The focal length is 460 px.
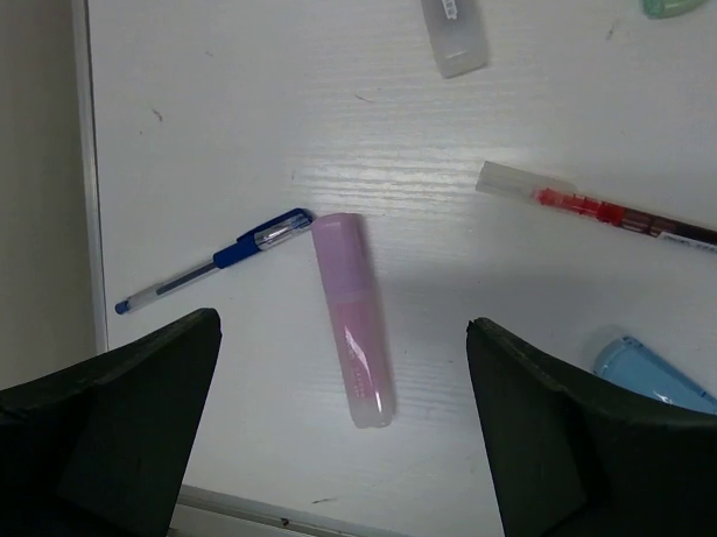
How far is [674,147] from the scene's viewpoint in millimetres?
202

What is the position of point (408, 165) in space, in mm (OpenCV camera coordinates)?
(26, -53, 236)

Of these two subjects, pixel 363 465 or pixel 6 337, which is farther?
pixel 6 337

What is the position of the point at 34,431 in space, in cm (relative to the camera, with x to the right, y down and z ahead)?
(-4.7, 2.4, 6.6)

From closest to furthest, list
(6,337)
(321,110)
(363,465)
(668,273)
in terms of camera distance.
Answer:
(668,273)
(321,110)
(363,465)
(6,337)

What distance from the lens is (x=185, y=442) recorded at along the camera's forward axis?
12.4 centimetres

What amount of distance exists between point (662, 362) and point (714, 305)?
34 millimetres

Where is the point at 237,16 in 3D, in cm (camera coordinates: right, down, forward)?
(-6.7, -13.9, 25.1)

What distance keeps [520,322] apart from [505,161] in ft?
0.264

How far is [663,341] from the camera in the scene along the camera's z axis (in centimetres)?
21.3

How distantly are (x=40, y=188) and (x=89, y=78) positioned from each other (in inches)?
3.09

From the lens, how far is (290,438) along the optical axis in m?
0.278

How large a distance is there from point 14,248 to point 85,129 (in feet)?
0.291

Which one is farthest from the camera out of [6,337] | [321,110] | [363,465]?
[6,337]

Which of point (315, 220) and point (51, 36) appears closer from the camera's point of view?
point (315, 220)

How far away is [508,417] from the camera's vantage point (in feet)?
0.353

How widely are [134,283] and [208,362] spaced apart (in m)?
0.184

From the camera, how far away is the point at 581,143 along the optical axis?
0.212 meters

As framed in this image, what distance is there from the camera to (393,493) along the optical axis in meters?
0.264

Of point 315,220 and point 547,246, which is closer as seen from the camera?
point 547,246

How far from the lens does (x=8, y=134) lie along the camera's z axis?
285mm

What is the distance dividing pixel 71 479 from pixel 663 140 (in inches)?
9.54

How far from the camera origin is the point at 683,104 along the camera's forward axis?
19.9 centimetres
